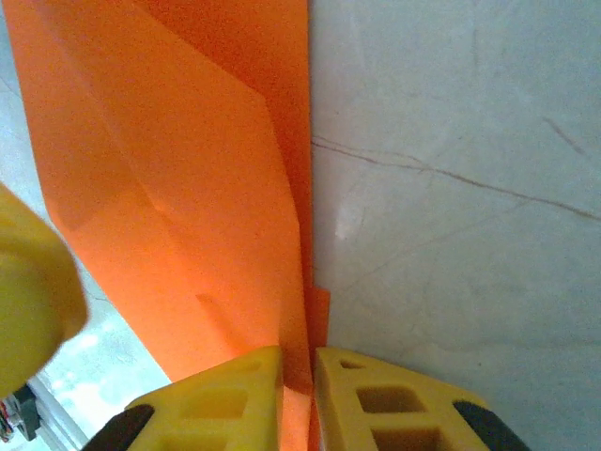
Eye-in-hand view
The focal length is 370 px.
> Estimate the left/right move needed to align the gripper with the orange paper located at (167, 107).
Left 3.1 centimeters.
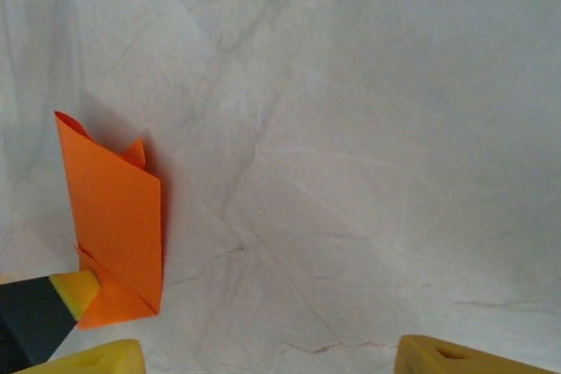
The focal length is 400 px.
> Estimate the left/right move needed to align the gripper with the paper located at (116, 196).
Left 8.5 centimeters.
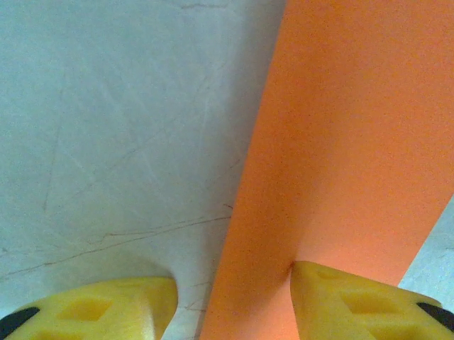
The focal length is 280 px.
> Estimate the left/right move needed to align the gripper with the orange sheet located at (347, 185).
Right 3.2 centimeters.
